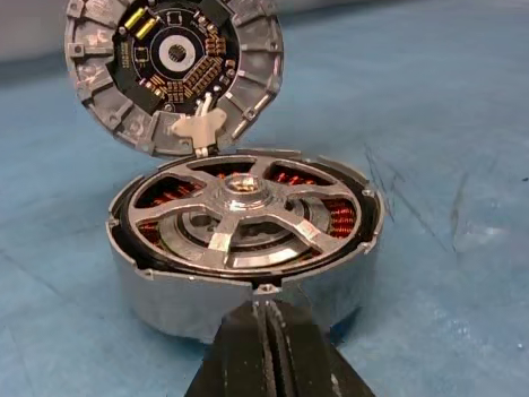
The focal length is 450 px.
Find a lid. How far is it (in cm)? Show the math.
Position in the image: (174, 60)
Opposite edges: (69, 68), (282, 68)
Apparent span = 282 - 69 = 213 px
Physical span ≈ 9.2 cm
Depth = focal length × physical span / apparent span = 450 × 9.2 / 213 = 19.4 cm
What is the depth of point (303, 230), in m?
0.131
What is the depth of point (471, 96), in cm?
33.7
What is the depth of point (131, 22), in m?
0.189
